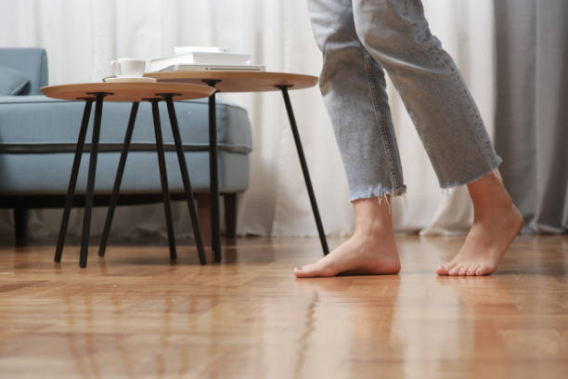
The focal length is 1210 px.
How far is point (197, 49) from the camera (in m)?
3.267
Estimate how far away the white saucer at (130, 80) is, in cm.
298.5
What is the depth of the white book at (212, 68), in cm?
314.0
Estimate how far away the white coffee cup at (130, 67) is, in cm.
306.0
